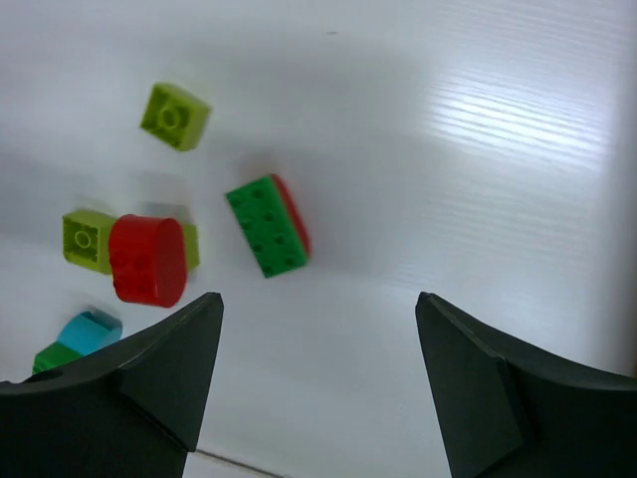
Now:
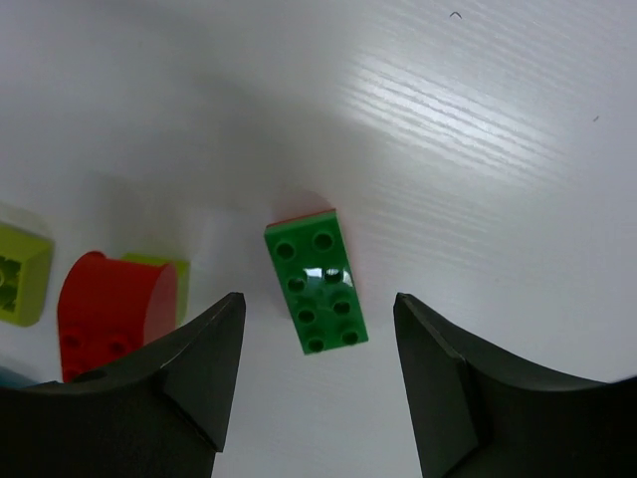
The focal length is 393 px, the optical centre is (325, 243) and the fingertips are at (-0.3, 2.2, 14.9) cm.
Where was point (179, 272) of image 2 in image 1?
[187, 231]
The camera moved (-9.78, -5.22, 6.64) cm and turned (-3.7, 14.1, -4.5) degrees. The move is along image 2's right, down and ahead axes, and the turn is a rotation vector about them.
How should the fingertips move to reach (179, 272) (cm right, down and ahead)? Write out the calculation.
In image 1: (187, 231)
Lens distortion: small
With the camera's turn undone = (187, 231) rotated by (3.7, -14.1, 4.5) degrees = (67, 186)
Parallax in x = 67 - 179 = -112 px
Pixels from centre = 67 - 325 = -258 px
Depth = (focal length · move right - pixels from centre · move ahead) / parallax = (393 · (-9.78) - (-258) · 6.64) / (-112) = (-3843.54 - (-1713.12)) / (-112) = -2130.42 / (-112) = 19.0 cm
Right of the camera = (x - centre x) · depth / focal length = (179 - 325) · 19.0 / 393 = -7.1 cm
Down from the camera = (y - centre y) · depth / focal length = (272 - 243) · 19.0 / 393 = 1.4 cm
Offset = (right, down, depth) - fingertips = (-7.1, 1.4, 19.0) - (-0.3, 2.2, 14.9) = (-6.8, -0.8, 4.1) cm
Between the fingers? no
